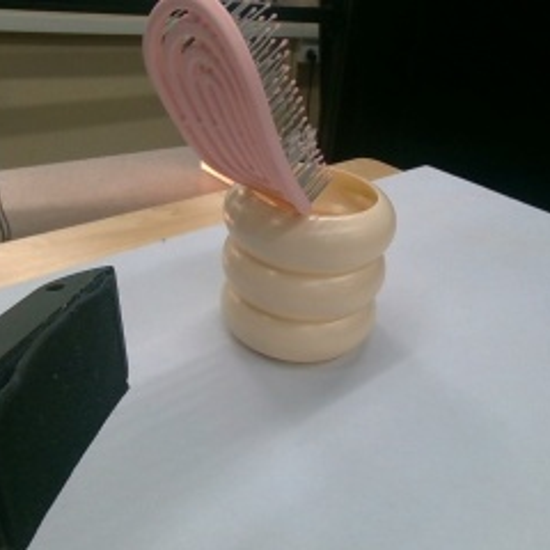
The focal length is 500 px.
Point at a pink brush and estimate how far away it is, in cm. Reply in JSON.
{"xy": [216, 53], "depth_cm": 18.9}
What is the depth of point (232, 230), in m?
0.282
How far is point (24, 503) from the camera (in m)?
0.063
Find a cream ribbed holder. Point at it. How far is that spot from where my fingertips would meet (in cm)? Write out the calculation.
Where the fingertips would meet: at (360, 283), depth: about 11.2 cm
Cream ribbed holder: at (301, 260), depth: about 26.7 cm
Ahead = object depth - fingertip depth = 26.7 - 11.2 = 15.5 cm
Right of the fingertips: about -1.8 cm
Down from the fingertips: about -1.0 cm
Total distance = sqrt(ahead^2 + right^2 + down^2) = sqrt(15.5^2 + (-1.8)^2 + (-1.0)^2) = 15.6 cm
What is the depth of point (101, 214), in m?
1.892
